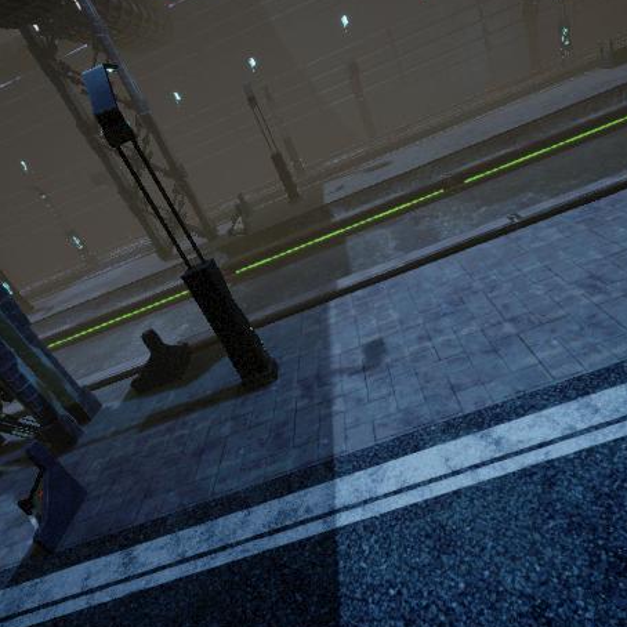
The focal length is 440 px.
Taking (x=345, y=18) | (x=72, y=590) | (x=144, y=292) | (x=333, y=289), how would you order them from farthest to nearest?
(x=345, y=18), (x=144, y=292), (x=333, y=289), (x=72, y=590)

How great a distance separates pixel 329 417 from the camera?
6836mm

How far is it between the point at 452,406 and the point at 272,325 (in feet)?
18.5

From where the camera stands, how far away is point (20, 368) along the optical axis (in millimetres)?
8970

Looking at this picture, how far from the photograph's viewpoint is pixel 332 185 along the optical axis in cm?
2234

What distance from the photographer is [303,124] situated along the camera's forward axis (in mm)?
31460

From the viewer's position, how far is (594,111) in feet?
56.1

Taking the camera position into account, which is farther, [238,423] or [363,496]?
[238,423]

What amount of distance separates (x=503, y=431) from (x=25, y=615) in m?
6.55

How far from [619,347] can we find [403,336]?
133 inches

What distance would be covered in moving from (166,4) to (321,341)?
29241 mm

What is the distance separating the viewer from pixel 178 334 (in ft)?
52.6

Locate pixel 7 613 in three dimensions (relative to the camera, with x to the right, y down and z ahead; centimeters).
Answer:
(-400, 397, 624)

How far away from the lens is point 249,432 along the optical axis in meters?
7.39

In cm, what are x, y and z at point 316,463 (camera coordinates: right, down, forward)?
(8, 206, 612)

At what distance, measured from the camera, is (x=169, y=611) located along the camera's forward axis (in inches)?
203

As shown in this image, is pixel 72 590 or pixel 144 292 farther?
pixel 144 292

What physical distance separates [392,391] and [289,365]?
262cm

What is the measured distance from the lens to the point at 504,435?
513cm

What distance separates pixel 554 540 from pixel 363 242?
13.5m

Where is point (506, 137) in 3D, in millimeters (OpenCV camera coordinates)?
(8150, -7406, 17884)

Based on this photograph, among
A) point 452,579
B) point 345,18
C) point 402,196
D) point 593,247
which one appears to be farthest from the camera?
point 345,18
